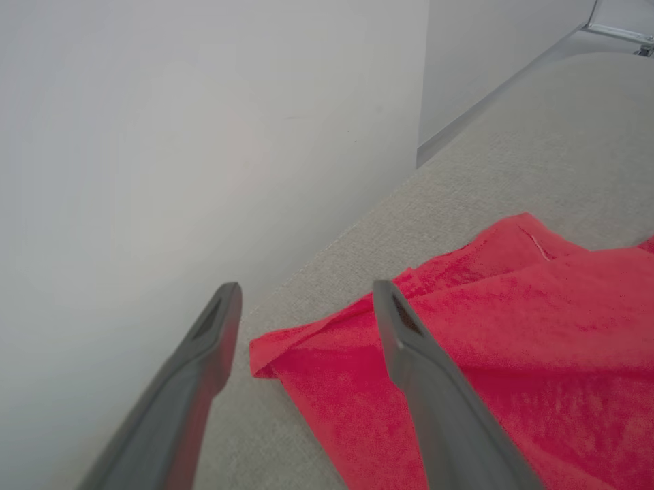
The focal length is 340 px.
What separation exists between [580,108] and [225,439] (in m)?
0.449

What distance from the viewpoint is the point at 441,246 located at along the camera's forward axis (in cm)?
26.7

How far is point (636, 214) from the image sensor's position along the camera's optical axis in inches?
9.82

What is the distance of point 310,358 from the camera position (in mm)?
220

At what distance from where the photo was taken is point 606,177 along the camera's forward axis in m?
0.279

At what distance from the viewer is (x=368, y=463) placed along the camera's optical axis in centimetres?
18.1

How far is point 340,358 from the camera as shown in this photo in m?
0.213

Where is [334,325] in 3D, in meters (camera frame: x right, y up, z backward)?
(0.005, -0.053, -0.223)

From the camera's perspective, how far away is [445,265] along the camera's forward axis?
0.813 ft

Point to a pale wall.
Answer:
(82, 169)

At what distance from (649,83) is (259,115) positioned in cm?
44.0

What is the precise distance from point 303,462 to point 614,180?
0.319 metres

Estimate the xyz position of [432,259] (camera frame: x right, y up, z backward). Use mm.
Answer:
(80, -11, -256)

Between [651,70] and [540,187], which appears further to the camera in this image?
[651,70]

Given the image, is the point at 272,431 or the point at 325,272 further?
the point at 325,272

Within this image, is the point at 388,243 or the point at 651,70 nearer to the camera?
the point at 388,243

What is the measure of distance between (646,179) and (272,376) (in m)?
0.334

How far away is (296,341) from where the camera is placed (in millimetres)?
218
